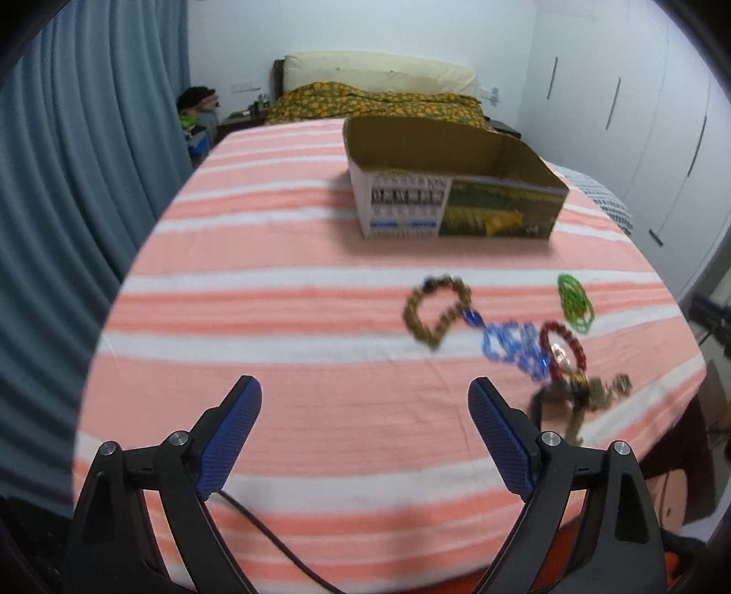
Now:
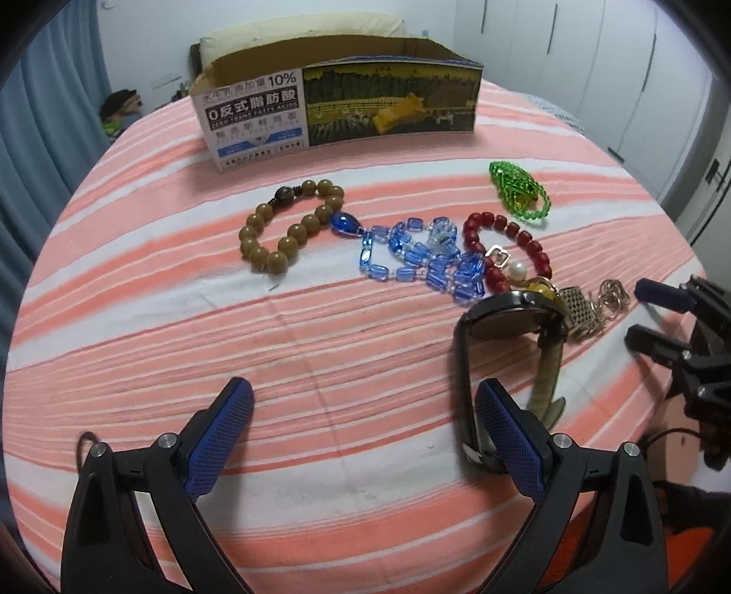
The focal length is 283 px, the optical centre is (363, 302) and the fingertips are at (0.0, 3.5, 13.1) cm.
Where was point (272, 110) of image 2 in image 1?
[421, 205]
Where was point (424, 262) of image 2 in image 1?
[517, 352]
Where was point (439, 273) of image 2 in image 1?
[525, 361]
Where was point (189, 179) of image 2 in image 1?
[335, 234]
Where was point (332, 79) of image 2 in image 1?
[468, 191]
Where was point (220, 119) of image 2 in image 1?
[382, 200]
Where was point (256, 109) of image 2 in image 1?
[411, 201]
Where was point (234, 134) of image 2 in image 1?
[387, 213]
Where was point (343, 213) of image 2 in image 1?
[473, 309]
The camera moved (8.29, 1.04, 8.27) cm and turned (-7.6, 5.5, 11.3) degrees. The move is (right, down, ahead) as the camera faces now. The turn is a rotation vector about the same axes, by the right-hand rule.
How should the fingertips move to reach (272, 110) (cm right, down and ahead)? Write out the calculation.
Same point in image 1: (421, 205)
Lens distortion: too large to triangulate
Depth ≈ 18.1 cm
Right of the camera ≈ -7.4 cm
Down from the camera ≈ -15.5 cm
Offset = (right, down, depth) − fingertips = (-7.4, -15.5, 18.1) − (0.0, 3.5, 13.1) = (-7.4, -19.0, 5.0) cm
Between the fingers? no
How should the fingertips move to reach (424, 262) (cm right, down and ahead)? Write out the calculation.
Same point in image 1: (517, 352)
Lens distortion: too large to triangulate
Depth ≈ 14.8 cm
Right of the camera = (x − centre x) × depth / focal length = (424 − 363) × 14.8 / 283 = 3.2 cm
Down from the camera = (y − centre y) × depth / focal length = (262 − 302) × 14.8 / 283 = -2.1 cm
Offset = (right, down, depth) − fingertips = (3.2, -2.1, 14.8) − (0.0, 3.5, 13.1) = (3.2, -5.6, 1.7) cm
Between the fingers? no
